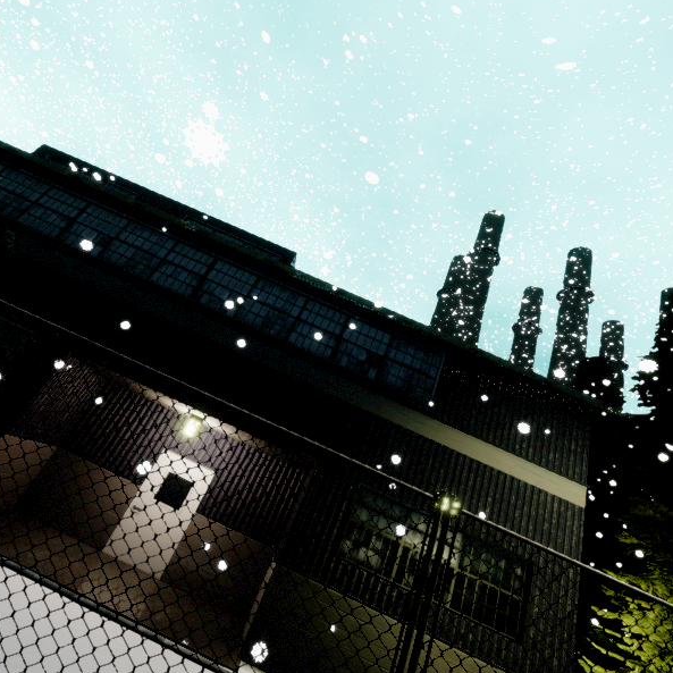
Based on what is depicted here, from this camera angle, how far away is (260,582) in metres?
8.56

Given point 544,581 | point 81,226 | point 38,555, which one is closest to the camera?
point 38,555

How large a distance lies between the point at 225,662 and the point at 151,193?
14.4 meters

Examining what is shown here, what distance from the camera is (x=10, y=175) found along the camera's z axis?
9865mm

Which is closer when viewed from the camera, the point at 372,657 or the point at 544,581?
the point at 372,657

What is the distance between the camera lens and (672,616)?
29.9ft

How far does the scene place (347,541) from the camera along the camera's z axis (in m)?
7.53

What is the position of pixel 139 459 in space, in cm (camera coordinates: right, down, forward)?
(-501, 311, 921)

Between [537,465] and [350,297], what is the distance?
6020 mm

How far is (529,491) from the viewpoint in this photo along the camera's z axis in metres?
8.35

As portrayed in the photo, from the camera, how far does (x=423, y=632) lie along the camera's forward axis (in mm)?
2681

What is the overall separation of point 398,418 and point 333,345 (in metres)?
2.39

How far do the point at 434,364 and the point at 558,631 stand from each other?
19.1 feet

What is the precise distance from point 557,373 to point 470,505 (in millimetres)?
4383

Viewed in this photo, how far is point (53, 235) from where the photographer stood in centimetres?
932

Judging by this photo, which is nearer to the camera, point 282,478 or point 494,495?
point 494,495

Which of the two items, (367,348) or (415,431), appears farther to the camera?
(367,348)

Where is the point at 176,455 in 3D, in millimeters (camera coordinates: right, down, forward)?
(-4141, 3083, 9408)

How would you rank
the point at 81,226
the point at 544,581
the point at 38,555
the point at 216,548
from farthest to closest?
the point at 81,226 → the point at 216,548 → the point at 544,581 → the point at 38,555

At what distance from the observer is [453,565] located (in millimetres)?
7646

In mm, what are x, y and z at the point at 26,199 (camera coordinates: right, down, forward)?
(-8357, -3704, 9643)

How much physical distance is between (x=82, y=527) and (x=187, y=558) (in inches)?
101

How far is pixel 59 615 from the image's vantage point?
5234 millimetres
